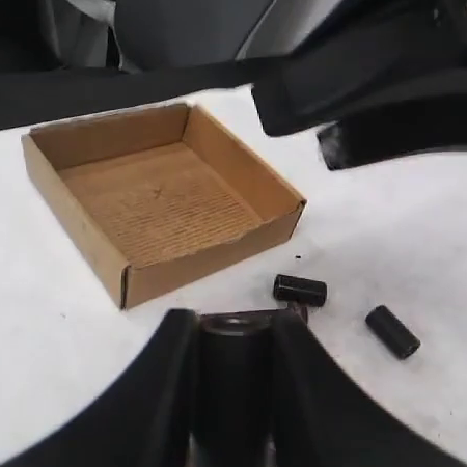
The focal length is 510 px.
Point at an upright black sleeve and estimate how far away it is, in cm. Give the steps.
Position in the image: (228, 399)
Endpoints: (196, 393), (271, 398)
Size in pixels = √((271 − 196)² + (398 − 393)²) = 75 px
Actual size ≈ 1.5 cm
Depth = focal length × actual size / size in pixels = 510 × 1.5 / 75 = 10.2 cm
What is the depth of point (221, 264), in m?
0.38
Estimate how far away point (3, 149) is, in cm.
45.4
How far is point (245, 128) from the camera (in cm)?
58.5
